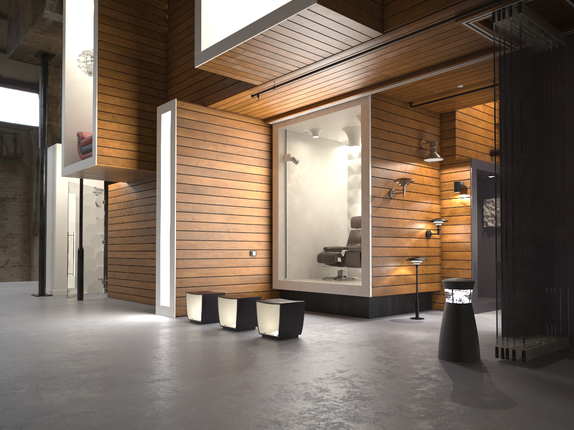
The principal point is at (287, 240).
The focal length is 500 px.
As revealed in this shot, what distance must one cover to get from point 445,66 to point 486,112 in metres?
3.03

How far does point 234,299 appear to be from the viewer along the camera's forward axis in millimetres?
6121

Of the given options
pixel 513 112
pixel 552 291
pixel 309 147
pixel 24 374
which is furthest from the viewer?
pixel 309 147

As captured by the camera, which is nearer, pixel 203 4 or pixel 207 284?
pixel 203 4

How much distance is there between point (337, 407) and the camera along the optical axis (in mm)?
2936

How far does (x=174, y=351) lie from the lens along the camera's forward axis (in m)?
4.60

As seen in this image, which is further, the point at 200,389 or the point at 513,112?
the point at 513,112

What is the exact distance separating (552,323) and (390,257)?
8.73 feet

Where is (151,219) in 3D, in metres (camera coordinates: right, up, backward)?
(-2.33, 0.35, -8.56)

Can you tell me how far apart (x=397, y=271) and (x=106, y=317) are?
4.14 meters

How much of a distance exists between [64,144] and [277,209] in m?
3.89

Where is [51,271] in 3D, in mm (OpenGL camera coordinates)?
(-5008, -671, -10574)

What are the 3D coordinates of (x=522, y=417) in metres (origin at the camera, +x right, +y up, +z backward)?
(1.31, -0.99, -2.76)

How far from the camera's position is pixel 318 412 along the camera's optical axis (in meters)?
2.85

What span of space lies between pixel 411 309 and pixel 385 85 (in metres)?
3.30

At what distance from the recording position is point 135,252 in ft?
29.6

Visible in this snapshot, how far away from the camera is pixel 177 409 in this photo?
292cm

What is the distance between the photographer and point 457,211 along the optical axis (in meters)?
7.51

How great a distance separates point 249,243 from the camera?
25.6ft

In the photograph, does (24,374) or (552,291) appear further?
(552,291)

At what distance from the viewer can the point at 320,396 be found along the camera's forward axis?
3.16 meters

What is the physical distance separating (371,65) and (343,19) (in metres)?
1.20

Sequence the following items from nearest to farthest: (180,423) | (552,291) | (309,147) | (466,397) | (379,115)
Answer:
(180,423) < (466,397) < (552,291) < (379,115) < (309,147)
